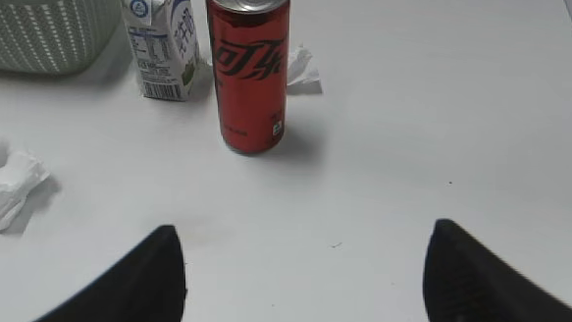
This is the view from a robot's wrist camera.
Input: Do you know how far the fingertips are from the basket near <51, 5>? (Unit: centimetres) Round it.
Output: 35 cm.
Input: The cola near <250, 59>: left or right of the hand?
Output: Left.
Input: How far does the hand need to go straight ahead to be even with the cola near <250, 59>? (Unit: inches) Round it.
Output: 9 in.
